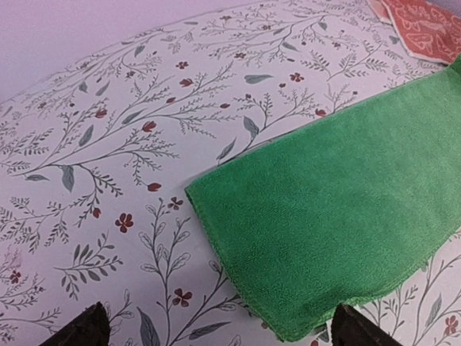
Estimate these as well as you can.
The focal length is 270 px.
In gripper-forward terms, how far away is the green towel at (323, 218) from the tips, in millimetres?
The green towel at (323, 218): 97 mm.
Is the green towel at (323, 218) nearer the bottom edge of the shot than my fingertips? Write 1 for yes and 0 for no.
0.
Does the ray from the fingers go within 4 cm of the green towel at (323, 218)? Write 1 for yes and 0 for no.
0
